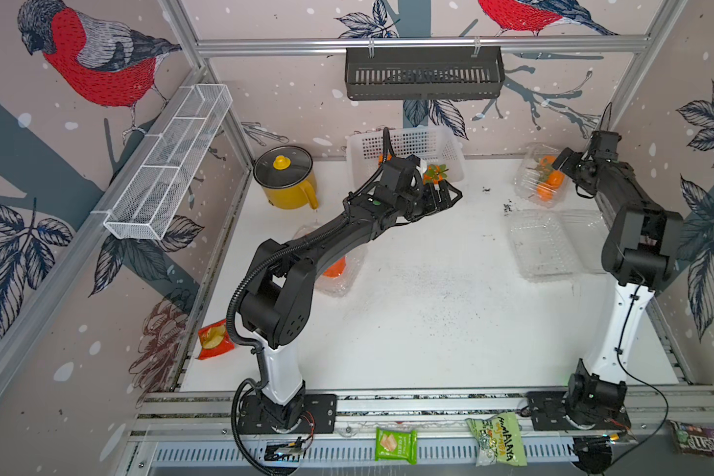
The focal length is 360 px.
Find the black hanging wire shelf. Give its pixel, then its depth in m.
(371, 73), 0.953 m
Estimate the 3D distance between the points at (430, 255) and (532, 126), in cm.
57.0
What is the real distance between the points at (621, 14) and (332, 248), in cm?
92.0
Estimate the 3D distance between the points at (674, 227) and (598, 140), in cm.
31.4
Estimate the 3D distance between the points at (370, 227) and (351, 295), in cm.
35.4
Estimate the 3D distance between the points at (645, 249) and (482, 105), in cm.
65.8
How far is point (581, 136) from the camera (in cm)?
121.9
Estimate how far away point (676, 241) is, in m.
0.59
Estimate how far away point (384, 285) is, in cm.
94.3
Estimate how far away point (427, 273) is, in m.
0.96
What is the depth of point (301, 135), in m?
1.21
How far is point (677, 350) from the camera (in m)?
0.88
